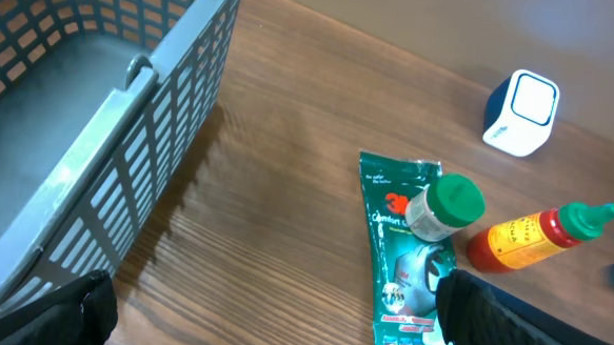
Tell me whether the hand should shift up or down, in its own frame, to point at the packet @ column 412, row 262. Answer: Move the gripper down.
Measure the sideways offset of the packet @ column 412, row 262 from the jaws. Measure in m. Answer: Probably 0.172 m to the right.
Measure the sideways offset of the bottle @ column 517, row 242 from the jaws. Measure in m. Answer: Probably 0.287 m to the right.
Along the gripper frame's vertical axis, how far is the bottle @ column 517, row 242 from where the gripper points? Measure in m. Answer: Move the gripper 0.191 m down.
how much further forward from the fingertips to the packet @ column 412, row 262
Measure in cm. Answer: Roughly 27.8 cm ahead of the tips.
